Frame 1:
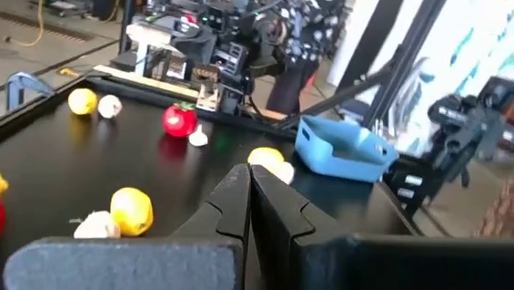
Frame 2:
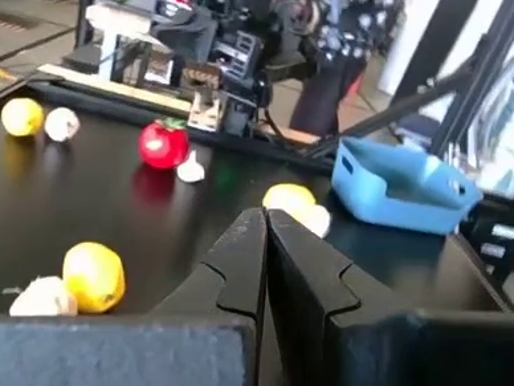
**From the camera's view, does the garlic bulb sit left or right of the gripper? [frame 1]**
Left

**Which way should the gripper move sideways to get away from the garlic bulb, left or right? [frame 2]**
Right

